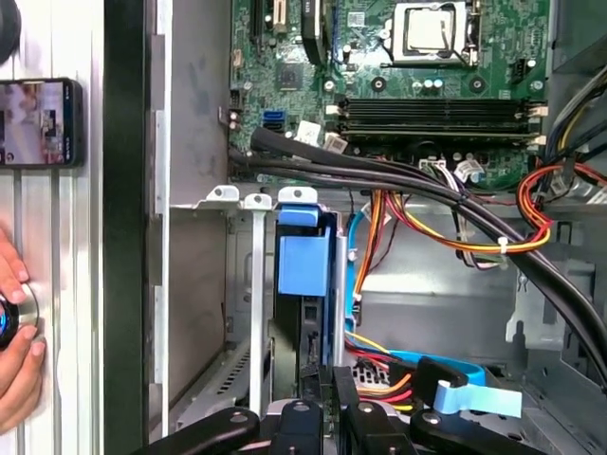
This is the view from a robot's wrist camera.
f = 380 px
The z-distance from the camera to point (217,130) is 28.9cm.
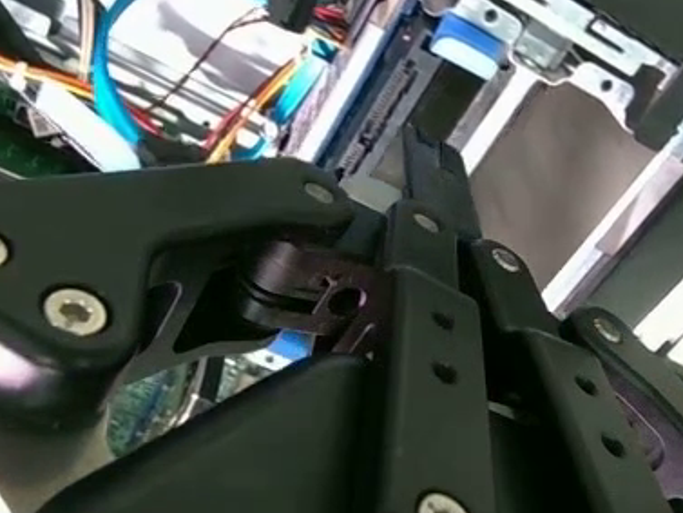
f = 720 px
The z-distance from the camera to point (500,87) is 18.3cm.
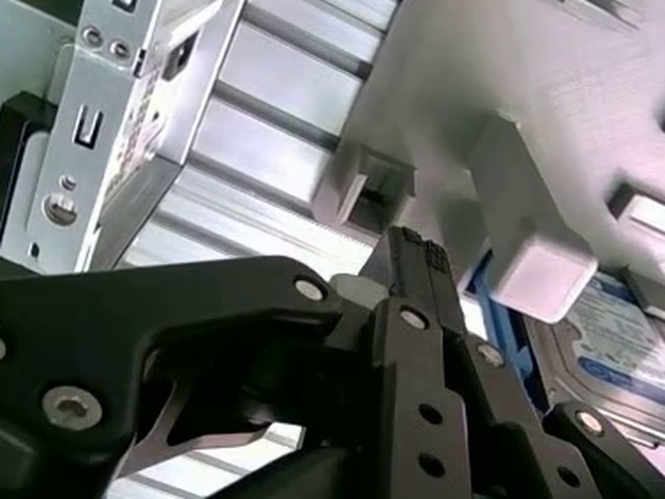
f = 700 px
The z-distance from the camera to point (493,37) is 33.1cm.
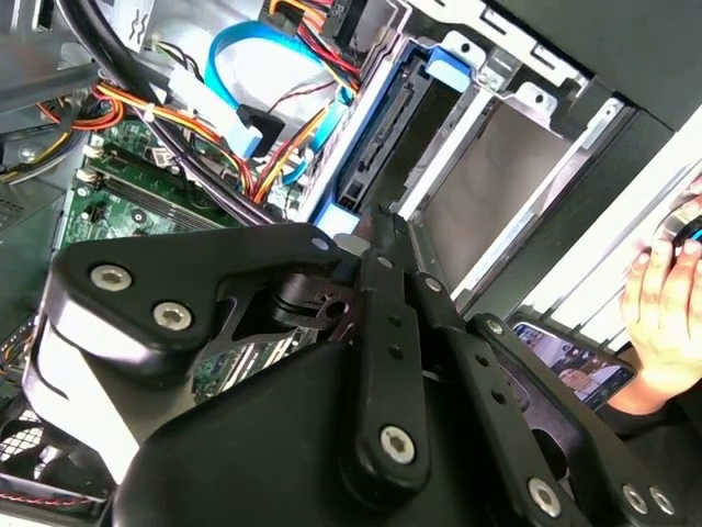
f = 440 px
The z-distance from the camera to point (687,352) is 37.5cm.
